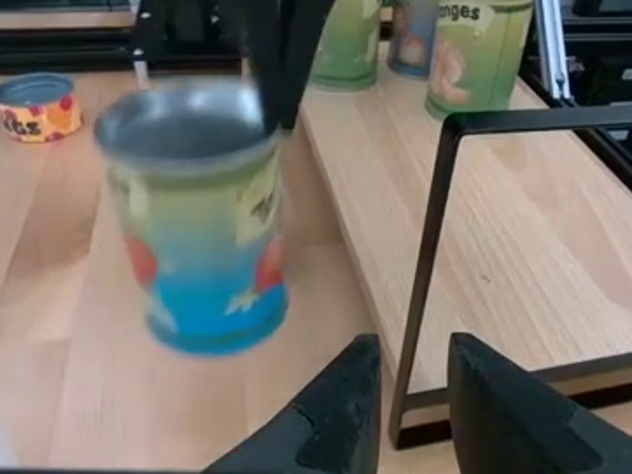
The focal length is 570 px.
Query: How far away from the viewer does pixel x=569, y=385 sit? (Unit: centimetres) A rough figure will do.
Result: 27
Query: Estimate the camera's range to pixel x=107, y=62. (Unit: centimetres) A rough figure will do.
Result: 60
Query: Pixel x=172, y=212 or pixel x=485, y=357, which one's closer?
Result: pixel x=485, y=357
Query: Say which is more distant from the camera: pixel x=28, y=100 or pixel x=396, y=438.
Result: pixel x=28, y=100
Query: distance camera pixel x=400, y=418
(Unit: centimetres) A rough figure will do.
Result: 26
Query: What is the distance between pixel x=400, y=418 and pixel x=485, y=357, measured point to point? (Unit: centimetres) A rough figure will do.
Result: 18
